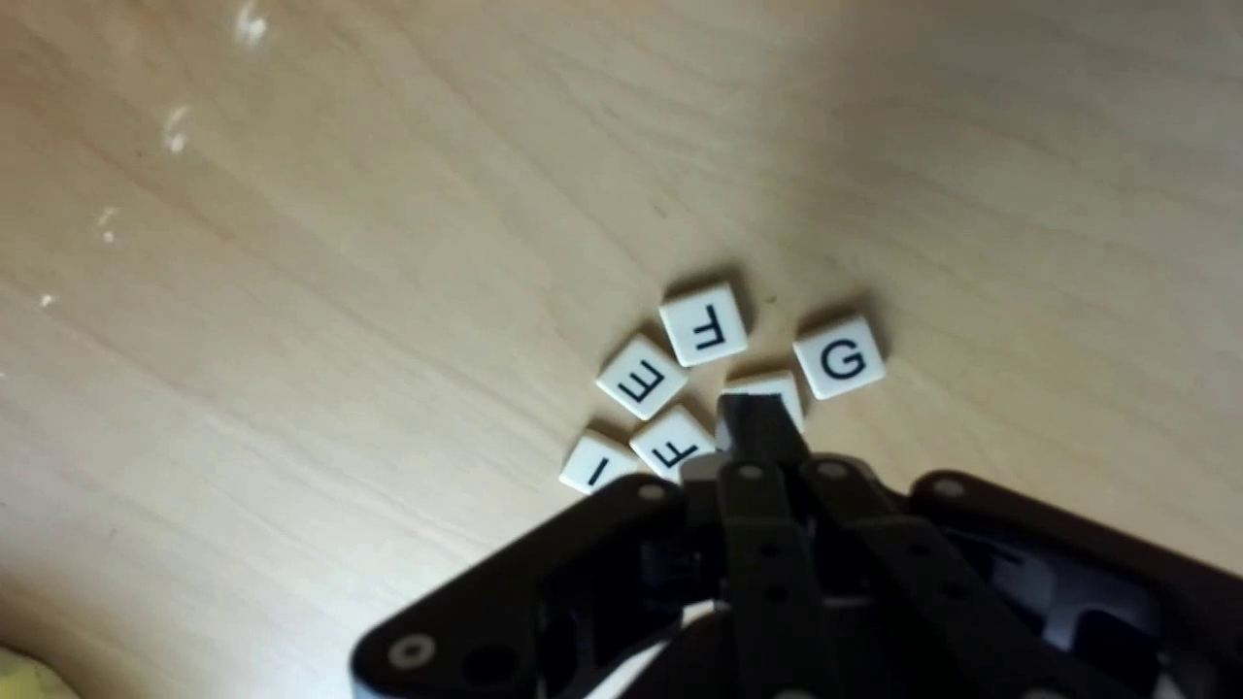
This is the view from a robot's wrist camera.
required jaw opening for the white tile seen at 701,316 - 1.9 centimetres
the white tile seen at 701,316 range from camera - 17.9 centimetres
